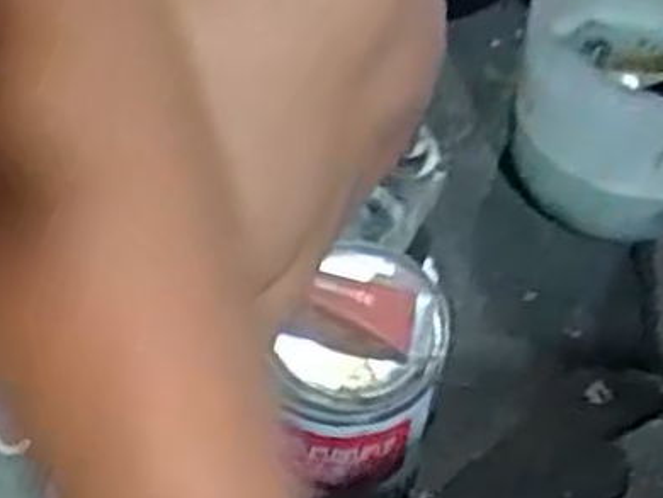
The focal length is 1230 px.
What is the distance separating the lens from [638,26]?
812 mm

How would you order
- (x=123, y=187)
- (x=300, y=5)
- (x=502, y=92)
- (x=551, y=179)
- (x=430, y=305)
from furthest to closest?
(x=502, y=92)
(x=551, y=179)
(x=430, y=305)
(x=300, y=5)
(x=123, y=187)

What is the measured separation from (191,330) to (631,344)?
0.549 m

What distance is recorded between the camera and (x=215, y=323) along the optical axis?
270 mm

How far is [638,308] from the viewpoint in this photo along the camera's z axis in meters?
0.784

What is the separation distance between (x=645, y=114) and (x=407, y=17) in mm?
410

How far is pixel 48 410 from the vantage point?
25.7 centimetres

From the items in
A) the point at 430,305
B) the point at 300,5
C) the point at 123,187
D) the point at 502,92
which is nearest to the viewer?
the point at 123,187

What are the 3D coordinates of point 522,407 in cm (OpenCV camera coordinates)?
(11.6, 9.6, 74.0)

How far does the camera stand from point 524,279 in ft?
2.622

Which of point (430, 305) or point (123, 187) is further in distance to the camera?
point (430, 305)

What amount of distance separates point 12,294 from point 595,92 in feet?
1.719

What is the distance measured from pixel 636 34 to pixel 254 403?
603 millimetres

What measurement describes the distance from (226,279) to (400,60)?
3.76 inches

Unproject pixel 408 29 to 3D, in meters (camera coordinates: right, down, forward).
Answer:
(0.021, -0.057, 0.331)

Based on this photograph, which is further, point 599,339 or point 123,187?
point 599,339

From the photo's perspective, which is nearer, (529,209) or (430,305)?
(430,305)

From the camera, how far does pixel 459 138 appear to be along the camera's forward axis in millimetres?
873

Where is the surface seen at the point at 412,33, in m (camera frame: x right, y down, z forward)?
(0.021, -0.057, 0.332)

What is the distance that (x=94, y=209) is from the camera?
0.780 feet

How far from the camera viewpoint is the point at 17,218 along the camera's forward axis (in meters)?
0.233

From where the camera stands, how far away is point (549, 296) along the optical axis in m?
0.788

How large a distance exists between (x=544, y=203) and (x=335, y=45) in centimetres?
49.2
